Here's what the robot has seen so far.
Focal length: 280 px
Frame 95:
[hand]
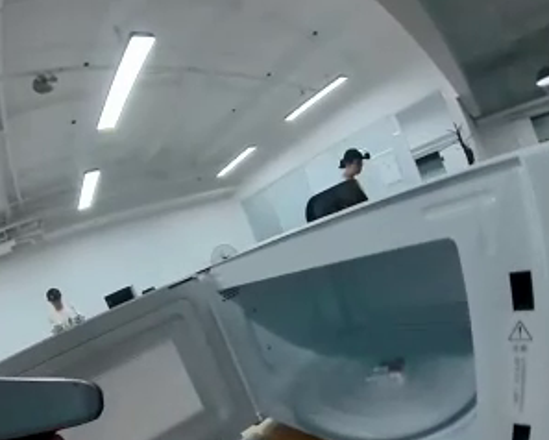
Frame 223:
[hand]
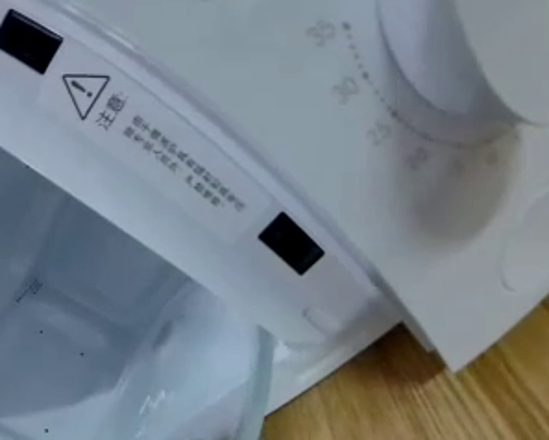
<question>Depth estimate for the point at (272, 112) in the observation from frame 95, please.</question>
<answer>4521 millimetres</answer>
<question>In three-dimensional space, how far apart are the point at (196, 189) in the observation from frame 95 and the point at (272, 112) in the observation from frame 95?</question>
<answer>2015 millimetres</answer>
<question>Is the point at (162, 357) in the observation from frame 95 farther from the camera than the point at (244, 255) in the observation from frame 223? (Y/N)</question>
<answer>Y</answer>
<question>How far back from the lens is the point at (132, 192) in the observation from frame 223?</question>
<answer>78 millimetres</answer>
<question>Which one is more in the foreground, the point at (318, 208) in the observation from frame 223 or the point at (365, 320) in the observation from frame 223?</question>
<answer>the point at (318, 208) in the observation from frame 223</answer>
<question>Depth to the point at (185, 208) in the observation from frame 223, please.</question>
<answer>82 millimetres</answer>
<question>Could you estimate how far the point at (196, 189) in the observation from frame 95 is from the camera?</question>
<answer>5394 millimetres</answer>
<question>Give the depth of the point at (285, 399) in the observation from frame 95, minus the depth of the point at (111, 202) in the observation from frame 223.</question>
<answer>242 millimetres</answer>
